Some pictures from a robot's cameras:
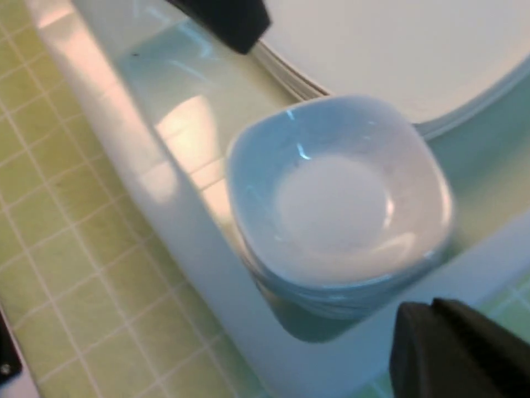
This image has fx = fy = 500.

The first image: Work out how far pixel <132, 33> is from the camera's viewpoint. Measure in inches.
19.3 in.

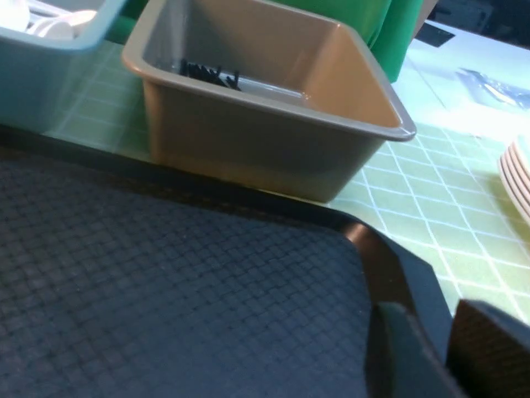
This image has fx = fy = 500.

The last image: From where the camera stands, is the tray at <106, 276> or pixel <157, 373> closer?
Pixel <157, 373>.

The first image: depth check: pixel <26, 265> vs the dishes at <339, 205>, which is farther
Pixel <26, 265>.

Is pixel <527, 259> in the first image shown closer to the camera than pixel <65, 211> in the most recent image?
Yes.

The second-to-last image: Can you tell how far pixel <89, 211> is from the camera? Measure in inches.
15.9 in.

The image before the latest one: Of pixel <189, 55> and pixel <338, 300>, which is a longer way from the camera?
Pixel <189, 55>.

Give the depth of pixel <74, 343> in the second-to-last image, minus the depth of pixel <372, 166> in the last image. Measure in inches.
-6.9 in.

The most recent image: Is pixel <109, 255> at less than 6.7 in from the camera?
No.

